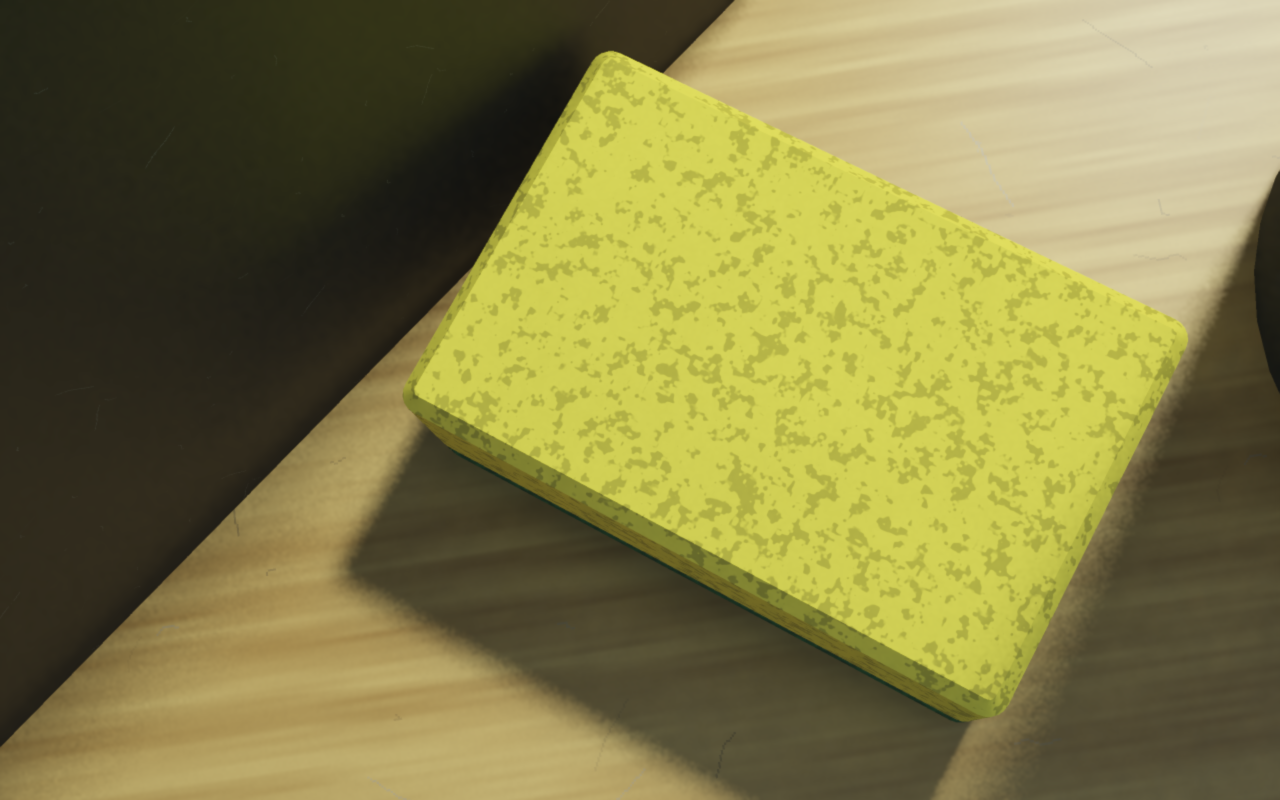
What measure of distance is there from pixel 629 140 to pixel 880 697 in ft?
0.285

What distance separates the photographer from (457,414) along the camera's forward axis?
0.212 metres

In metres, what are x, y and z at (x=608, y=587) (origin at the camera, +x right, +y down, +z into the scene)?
(-0.005, 0.028, 0.240)

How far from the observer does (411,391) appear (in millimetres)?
214

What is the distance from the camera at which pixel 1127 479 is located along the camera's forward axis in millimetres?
238

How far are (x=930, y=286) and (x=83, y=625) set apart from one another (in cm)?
12.9

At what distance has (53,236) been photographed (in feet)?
0.520

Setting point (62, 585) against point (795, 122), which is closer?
point (62, 585)

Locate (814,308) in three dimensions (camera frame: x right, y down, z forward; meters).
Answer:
(0.023, -0.012, 0.211)

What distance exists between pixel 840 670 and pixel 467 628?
0.180 ft

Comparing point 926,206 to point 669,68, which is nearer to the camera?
point 926,206

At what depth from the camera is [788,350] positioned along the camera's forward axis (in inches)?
8.29

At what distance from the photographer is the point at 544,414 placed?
0.693ft

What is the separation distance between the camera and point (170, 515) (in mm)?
230

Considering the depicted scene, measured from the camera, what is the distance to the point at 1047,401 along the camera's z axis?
20.6 cm

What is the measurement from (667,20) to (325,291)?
0.068 m

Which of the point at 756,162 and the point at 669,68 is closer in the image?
the point at 756,162
